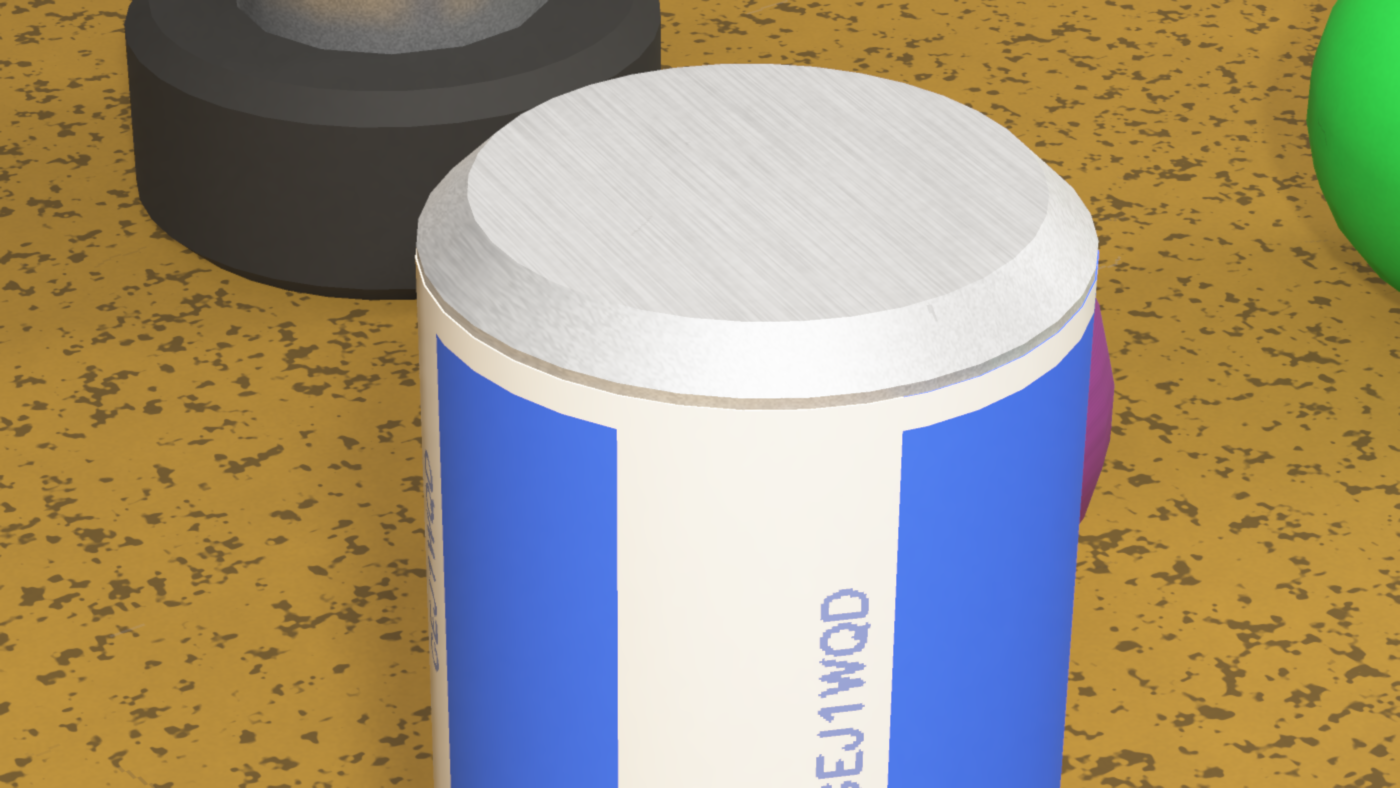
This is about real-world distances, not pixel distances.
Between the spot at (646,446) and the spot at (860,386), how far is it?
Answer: About 1.6 centimetres
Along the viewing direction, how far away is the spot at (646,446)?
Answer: About 25.7 centimetres
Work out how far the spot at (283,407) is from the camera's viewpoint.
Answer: About 51.2 centimetres
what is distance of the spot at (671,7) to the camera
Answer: About 63.9 centimetres
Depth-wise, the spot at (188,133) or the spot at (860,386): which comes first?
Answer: The spot at (860,386)
